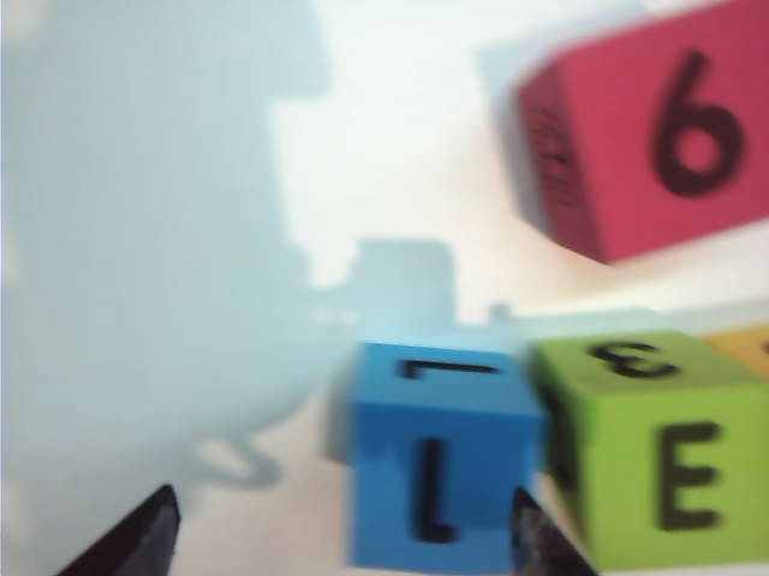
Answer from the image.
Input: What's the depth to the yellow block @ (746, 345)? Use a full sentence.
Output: Judging by eye, the yellow block @ (746, 345) is 172 mm from the camera.
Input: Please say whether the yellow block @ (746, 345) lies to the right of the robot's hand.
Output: Yes
